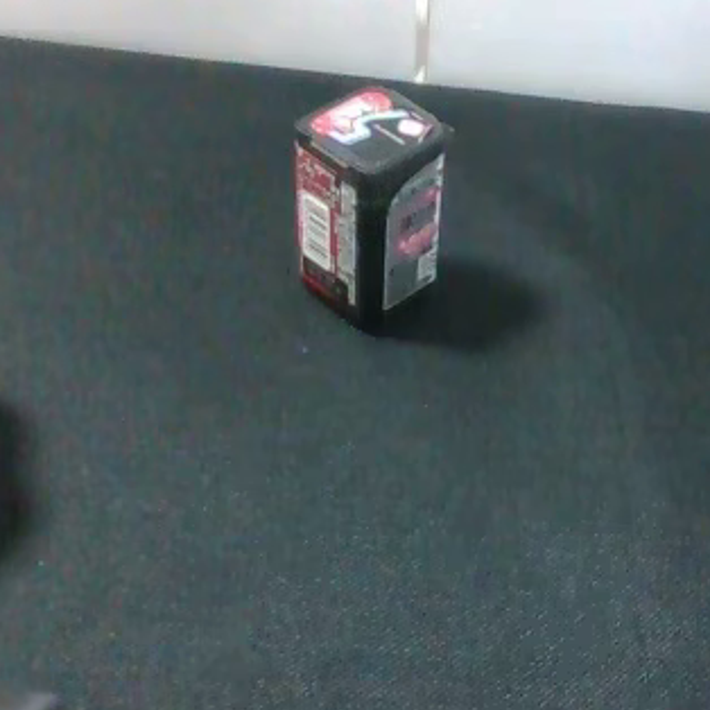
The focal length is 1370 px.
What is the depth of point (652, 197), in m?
0.614
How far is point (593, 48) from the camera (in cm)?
65.0
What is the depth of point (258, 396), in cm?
50.5
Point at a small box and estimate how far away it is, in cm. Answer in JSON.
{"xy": [369, 202], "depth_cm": 48.7}
